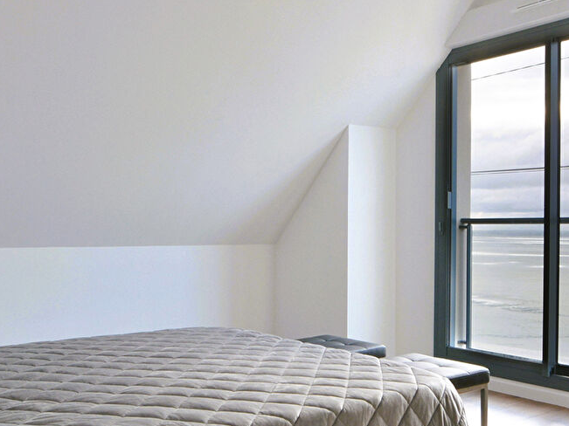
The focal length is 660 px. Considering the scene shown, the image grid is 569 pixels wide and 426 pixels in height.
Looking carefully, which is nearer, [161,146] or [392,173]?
[161,146]

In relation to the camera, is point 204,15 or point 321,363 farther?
point 204,15

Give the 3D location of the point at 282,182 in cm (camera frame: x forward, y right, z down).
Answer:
(475, -1, -22)

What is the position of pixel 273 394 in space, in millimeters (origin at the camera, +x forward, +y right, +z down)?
(1938, -34, 538)

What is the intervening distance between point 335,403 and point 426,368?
910 millimetres

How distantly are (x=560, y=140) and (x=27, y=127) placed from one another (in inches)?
121

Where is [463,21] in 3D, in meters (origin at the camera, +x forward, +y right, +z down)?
(4.46, 1.19, -1.27)

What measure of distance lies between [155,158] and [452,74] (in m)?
2.15

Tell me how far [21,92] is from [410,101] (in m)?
2.69

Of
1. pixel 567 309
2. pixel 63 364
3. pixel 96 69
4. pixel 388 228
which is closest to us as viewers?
pixel 63 364

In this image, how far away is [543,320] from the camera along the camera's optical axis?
4087 millimetres

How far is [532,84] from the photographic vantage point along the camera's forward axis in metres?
4.21

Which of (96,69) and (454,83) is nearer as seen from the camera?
(96,69)

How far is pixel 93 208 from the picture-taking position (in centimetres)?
408

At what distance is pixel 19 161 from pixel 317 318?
2338 mm

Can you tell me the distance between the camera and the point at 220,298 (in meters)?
4.99

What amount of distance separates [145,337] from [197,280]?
197 centimetres

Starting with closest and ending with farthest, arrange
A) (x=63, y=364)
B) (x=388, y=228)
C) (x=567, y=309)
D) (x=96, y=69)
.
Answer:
(x=63, y=364), (x=96, y=69), (x=567, y=309), (x=388, y=228)

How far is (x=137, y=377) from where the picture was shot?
212 cm

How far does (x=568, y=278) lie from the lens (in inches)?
157

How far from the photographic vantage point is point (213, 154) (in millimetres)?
4190

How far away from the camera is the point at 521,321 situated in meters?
4.23

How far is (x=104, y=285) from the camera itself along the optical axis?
4.41 m
